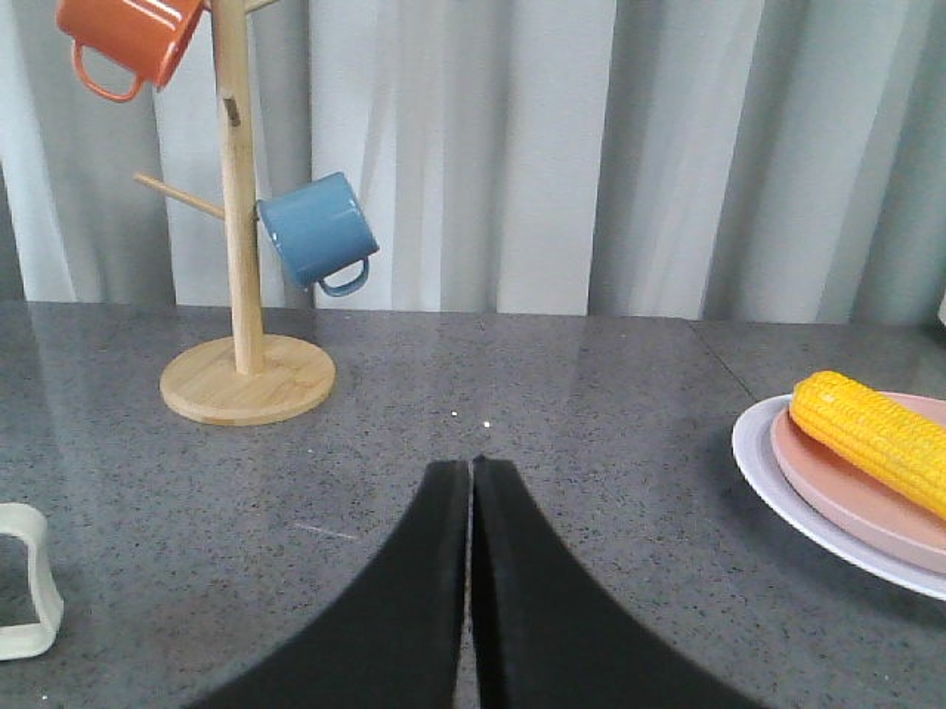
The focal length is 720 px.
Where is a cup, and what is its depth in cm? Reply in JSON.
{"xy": [317, 228], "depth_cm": 51.4}
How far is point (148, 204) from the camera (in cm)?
70.3
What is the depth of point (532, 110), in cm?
66.3
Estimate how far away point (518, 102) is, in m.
0.67
